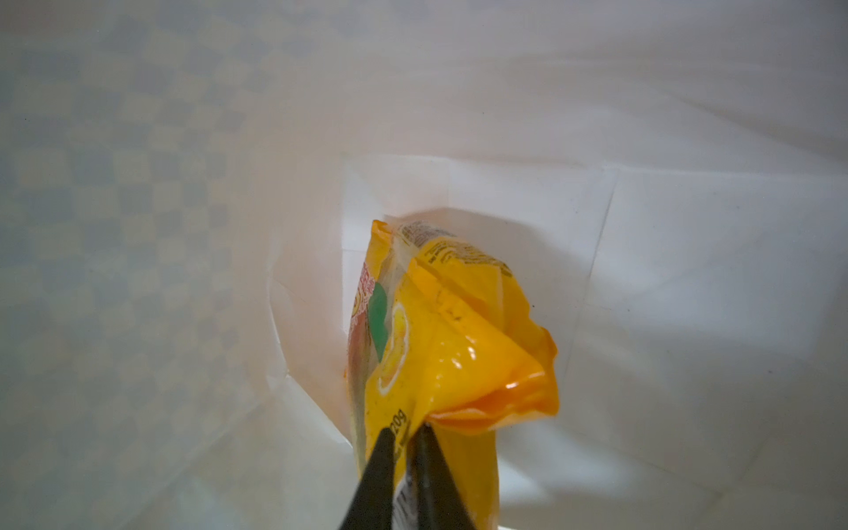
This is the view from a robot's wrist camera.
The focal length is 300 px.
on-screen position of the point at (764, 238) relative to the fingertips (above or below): above
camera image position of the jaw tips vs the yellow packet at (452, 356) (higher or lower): lower
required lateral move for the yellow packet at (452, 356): right
